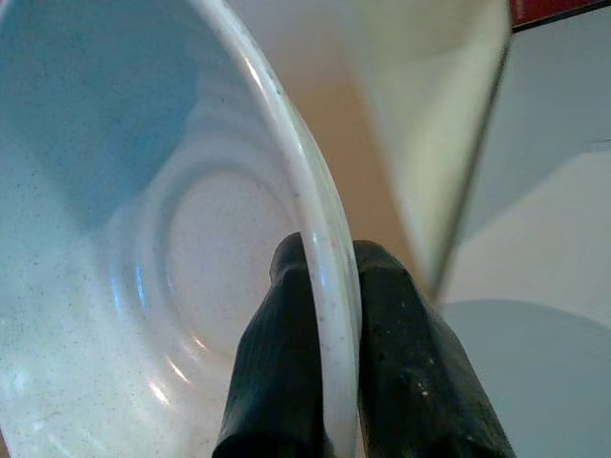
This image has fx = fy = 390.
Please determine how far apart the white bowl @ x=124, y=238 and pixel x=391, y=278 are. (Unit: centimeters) 11.4 cm
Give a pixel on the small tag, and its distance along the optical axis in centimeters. This photo doesn't show any small tag.
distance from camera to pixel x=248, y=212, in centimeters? 11.7 cm
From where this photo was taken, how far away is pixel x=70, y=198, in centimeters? 14.4 cm
